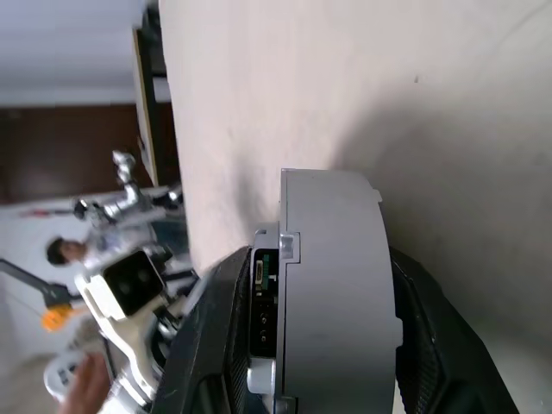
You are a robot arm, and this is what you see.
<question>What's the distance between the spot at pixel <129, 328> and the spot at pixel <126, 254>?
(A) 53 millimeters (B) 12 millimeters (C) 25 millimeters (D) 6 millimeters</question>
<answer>A</answer>
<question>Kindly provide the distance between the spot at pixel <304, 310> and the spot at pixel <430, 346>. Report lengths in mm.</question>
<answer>24 millimeters.</answer>
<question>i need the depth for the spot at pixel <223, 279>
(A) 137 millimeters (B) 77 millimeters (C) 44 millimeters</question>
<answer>B</answer>
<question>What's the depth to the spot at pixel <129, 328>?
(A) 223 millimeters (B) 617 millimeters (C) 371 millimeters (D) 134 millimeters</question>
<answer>A</answer>
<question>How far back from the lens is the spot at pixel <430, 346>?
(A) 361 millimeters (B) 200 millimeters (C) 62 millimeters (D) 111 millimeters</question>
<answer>C</answer>
